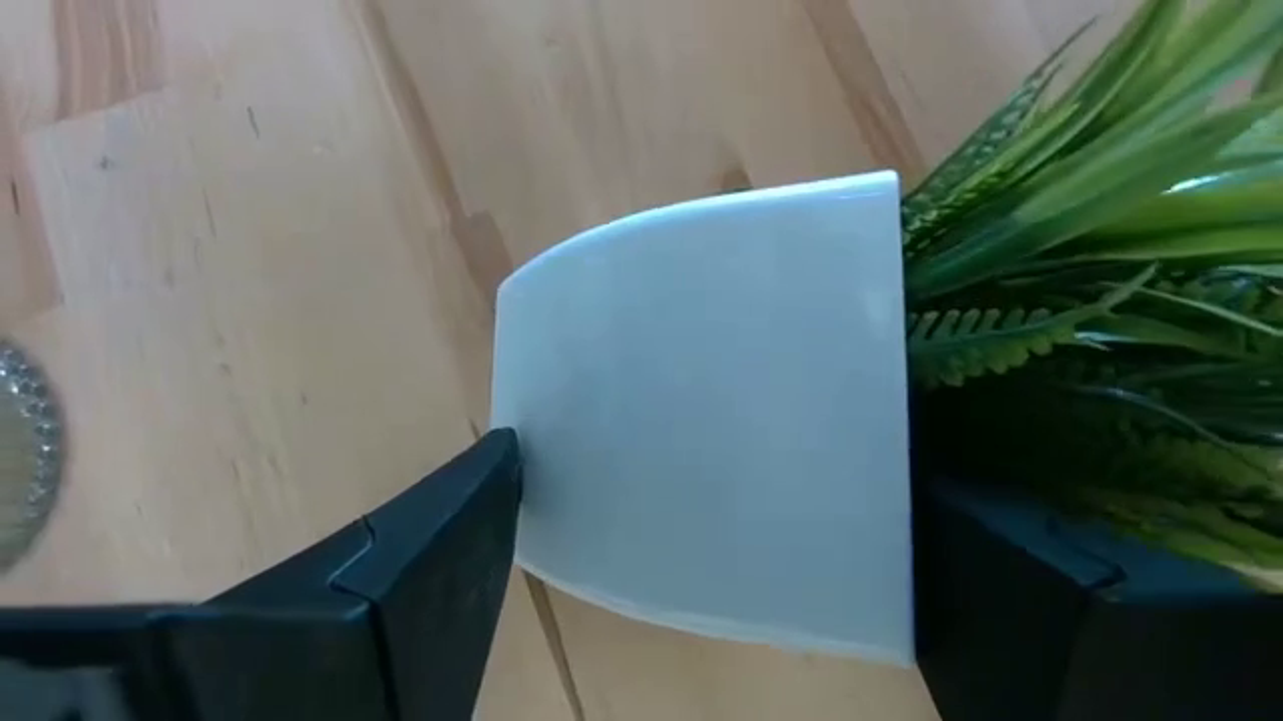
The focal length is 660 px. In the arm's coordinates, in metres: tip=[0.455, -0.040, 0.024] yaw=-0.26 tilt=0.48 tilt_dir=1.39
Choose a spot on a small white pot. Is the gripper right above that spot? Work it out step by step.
Small white pot: pixel (700, 441)
Where the gripper would land: (702, 467)
Gap right in the picture ≈ -0.001 m
Gap up in the picture ≈ 0.005 m
Picture right, in the arm's axes = (cos(yaw), sin(yaw)) = (cos(-0.26), sin(-0.26)) = (0.966, -0.257)
Picture up, in the arm's axes = (-sin(yaw), cos(yaw)) = (0.257, 0.966)
Move = gap right × picture right + gap up × picture up = -0.001 × (0.966, -0.257) + 0.005 × (0.257, 0.966) = (0.000, 0.005) m
Goal = tip + move = (0.455, -0.040) + (0.000, 0.005) = (0.455, -0.035) m
Length of the move = √(0.000² + 0.005²) = 0.005 m
Lined up (within 0.02 m)? 0.005 < 0.02, so yes
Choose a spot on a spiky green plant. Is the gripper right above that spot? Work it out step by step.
Spiky green plant: pixel (1085, 301)
Where the gripper would land: (702, 467)
Gap right in the picture ≈ 0.046 m
Gap up in the picture ≈ 0.022 m
Picture right, in the arm's axes = (cos(yaw), sin(yaw)) = (cos(-0.26), sin(-0.26)) = (0.966, -0.257)
Picture up, in the arm's axes = (-sin(yaw), cos(yaw)) = (0.257, 0.966)
Move = gap right × picture right + gap up × picture up = 0.046 × (0.966, -0.257) + 0.022 × (0.257, 0.966) = (0.050, 0.009) m
Goal = tip + move = (0.455, -0.040) + (0.050, 0.009) = (0.505, -0.031) m
Length of the move = √(0.050² + 0.009²) = 0.051 m
Lined up (within 0.02 m)? 0.051 ≥ 0.02, so no
